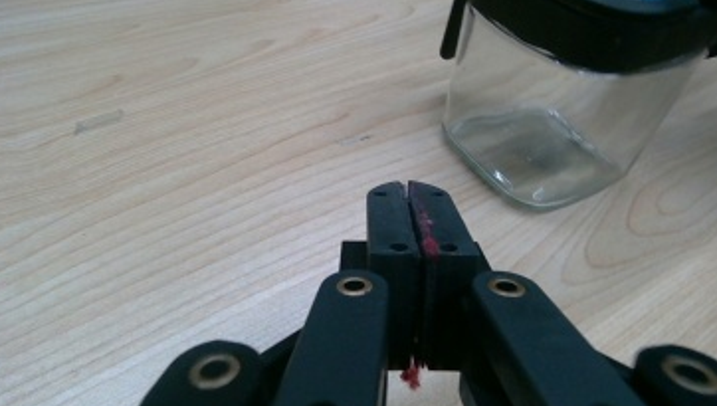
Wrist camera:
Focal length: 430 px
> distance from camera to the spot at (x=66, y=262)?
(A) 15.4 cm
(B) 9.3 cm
A
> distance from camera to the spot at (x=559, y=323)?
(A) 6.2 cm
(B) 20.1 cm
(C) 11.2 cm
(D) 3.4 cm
A
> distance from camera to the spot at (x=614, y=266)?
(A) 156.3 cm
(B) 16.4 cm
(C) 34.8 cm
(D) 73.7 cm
B
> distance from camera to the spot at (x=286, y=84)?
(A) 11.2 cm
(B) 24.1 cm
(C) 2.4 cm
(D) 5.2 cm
B
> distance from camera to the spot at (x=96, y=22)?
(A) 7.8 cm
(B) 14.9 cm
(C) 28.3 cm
C
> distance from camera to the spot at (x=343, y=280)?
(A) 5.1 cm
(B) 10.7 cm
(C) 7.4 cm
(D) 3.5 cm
C
